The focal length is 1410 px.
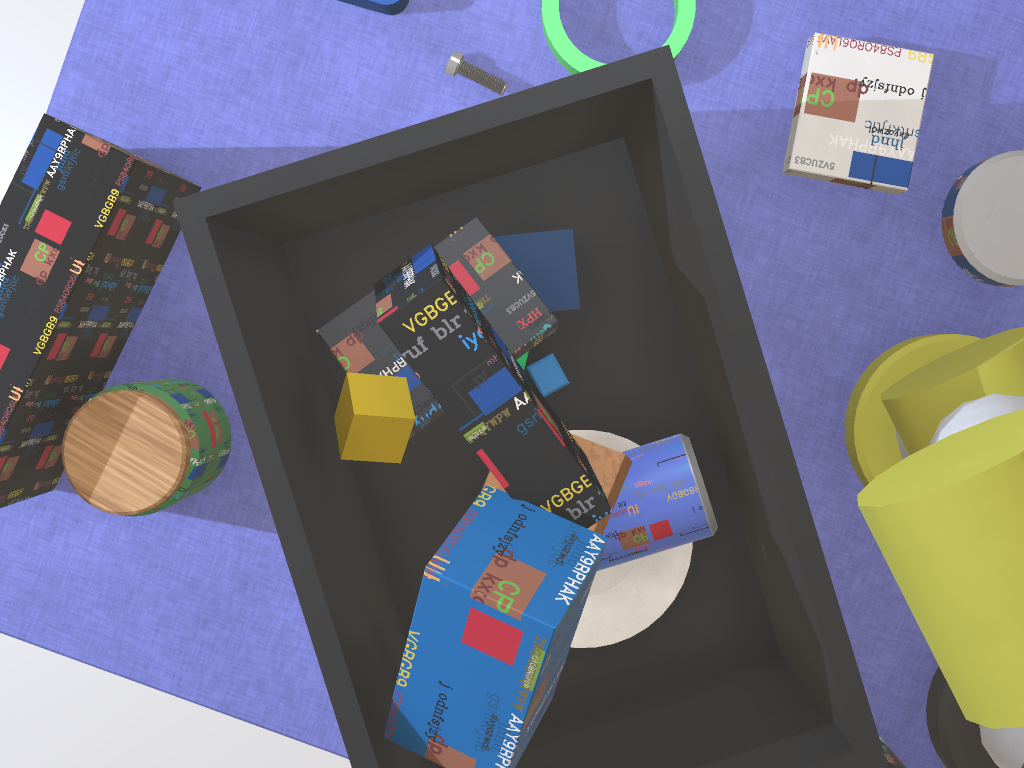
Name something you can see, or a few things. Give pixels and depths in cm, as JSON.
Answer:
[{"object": "block", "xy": [546, 265], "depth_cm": 87.5}]

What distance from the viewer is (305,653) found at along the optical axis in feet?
3.08

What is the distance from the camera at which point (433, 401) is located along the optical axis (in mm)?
841

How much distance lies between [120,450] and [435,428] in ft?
0.68

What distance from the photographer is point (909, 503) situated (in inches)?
21.98

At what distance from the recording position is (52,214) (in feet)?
2.55

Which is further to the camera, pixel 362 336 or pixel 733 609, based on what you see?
pixel 733 609

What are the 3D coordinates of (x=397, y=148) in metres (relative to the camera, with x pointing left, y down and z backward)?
(0.057, -0.118, -0.706)

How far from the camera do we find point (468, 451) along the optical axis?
929mm

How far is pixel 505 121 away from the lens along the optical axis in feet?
2.31

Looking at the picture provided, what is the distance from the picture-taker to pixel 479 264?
2.812ft

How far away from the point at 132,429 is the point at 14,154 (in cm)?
99.8

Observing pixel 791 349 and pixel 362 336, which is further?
pixel 791 349

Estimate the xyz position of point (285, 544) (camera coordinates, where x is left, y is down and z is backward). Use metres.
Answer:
(0.115, 0.081, -0.715)

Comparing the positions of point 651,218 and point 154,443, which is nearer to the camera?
point 154,443

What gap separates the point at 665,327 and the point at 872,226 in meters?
0.15

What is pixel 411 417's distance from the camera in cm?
79.1
